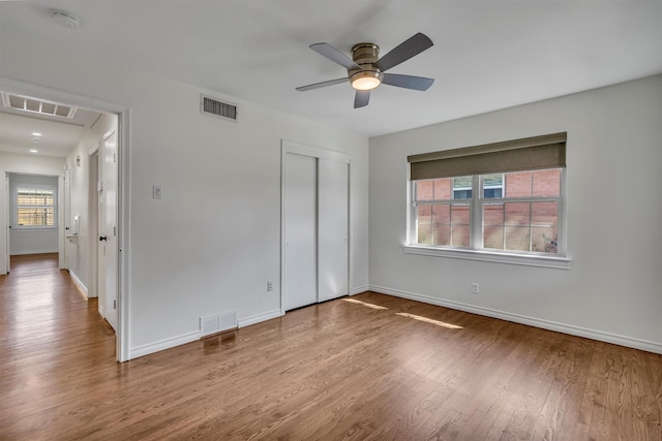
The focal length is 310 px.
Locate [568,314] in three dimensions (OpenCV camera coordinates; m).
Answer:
(2.47, 0.98, 3.27)

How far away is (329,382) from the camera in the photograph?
2340 mm

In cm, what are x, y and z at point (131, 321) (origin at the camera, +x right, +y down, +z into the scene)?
(-170, 87, 269)

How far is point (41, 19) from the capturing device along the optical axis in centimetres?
199

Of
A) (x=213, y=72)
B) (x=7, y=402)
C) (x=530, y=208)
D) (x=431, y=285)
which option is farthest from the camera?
(x=431, y=285)

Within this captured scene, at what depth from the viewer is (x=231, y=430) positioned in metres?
1.82

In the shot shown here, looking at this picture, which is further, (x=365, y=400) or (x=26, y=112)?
(x=26, y=112)

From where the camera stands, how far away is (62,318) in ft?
12.0

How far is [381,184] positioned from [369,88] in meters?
2.60

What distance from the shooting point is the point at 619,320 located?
299 cm

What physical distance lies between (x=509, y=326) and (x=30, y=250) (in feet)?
38.3

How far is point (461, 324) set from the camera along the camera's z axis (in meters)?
3.55

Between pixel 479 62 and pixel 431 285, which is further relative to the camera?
pixel 431 285

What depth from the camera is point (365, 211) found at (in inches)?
198

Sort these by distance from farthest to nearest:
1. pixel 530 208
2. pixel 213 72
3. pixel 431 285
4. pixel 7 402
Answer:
pixel 431 285, pixel 530 208, pixel 213 72, pixel 7 402

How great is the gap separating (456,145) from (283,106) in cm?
225

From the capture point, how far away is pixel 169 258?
9.53 ft

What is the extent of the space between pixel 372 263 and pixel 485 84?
2.98 metres

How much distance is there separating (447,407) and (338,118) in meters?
3.32

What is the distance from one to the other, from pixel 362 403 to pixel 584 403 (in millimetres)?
1480

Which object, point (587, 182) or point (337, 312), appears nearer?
point (587, 182)

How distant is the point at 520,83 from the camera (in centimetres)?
295

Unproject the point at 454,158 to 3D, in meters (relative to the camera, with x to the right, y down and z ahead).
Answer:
(1.63, -0.82, 4.14)
